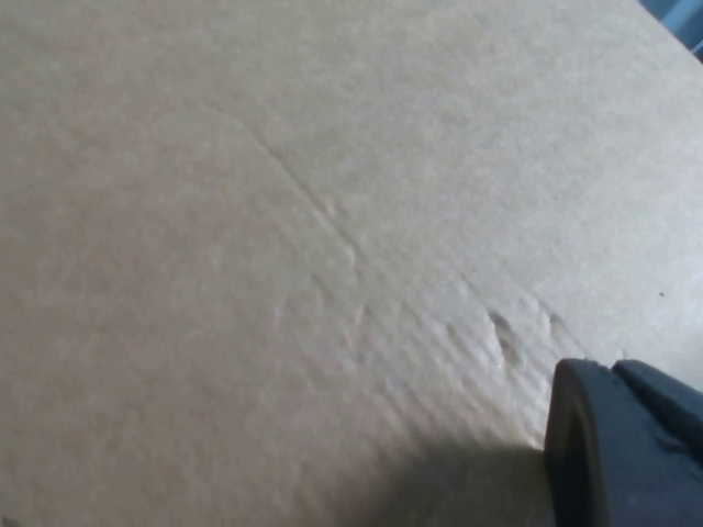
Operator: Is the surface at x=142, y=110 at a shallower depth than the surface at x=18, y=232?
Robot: no
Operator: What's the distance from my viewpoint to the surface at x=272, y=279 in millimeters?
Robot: Roughly 145mm.
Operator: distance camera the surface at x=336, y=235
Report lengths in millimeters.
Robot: About 157mm.
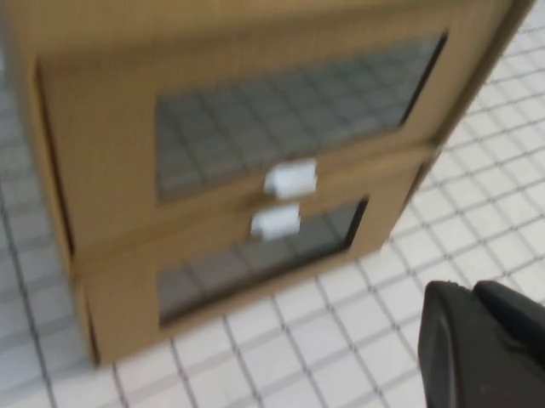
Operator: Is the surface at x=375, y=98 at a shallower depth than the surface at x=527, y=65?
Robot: yes
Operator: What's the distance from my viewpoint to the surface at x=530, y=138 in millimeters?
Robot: Roughly 497mm.
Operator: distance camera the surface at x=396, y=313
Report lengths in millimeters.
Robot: About 375mm.
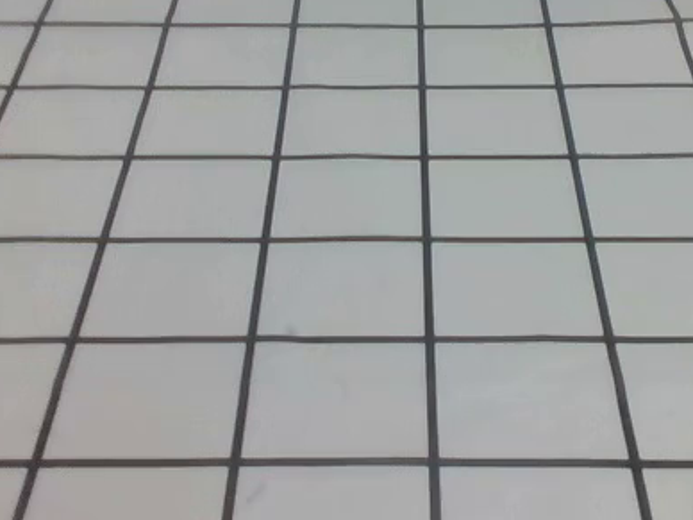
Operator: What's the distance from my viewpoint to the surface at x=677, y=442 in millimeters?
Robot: Roughly 237mm.
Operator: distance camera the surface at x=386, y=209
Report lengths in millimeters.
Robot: About 293mm.
